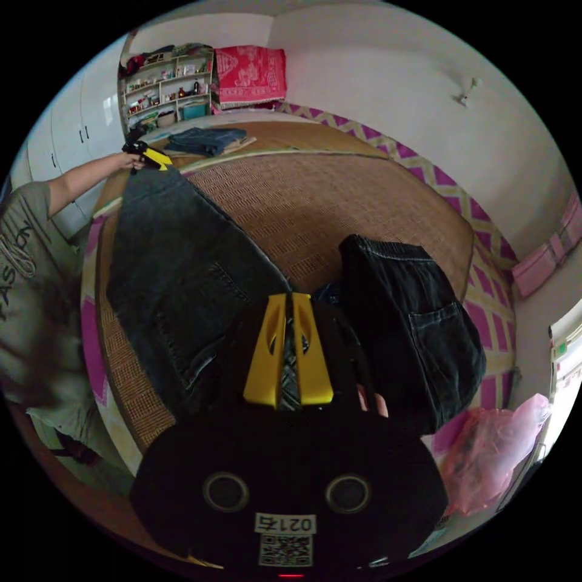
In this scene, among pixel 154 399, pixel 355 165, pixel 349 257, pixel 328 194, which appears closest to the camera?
pixel 154 399

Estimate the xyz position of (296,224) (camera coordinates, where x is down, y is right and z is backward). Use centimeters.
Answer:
(-18.4, 1.6, -42.6)

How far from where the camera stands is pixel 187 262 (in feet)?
1.008

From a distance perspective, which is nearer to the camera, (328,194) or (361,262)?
(361,262)

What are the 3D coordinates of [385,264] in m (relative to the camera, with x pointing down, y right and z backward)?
(-0.057, 0.178, -0.288)

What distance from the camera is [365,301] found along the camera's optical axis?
26.5 cm

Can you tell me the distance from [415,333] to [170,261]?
48.4 centimetres

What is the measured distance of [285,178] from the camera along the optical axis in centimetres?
54.1

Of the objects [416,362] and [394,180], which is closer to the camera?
[416,362]

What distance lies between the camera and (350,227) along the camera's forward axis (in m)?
0.460

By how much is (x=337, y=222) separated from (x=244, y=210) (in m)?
0.268

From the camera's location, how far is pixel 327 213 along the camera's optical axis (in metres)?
0.475

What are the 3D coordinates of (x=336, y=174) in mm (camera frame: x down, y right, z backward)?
(-528, 204, -633)

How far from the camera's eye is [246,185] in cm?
48.5

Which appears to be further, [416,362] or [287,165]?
[287,165]

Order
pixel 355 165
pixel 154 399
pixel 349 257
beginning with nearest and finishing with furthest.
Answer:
pixel 154 399 → pixel 349 257 → pixel 355 165

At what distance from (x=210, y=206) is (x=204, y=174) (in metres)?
0.266

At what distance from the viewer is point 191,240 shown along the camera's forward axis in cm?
33.3

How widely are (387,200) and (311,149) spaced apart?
1.751 ft

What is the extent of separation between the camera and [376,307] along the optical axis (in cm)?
25.1

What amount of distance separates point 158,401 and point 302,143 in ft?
4.142

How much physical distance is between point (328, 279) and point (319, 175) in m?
0.516

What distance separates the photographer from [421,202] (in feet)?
2.397
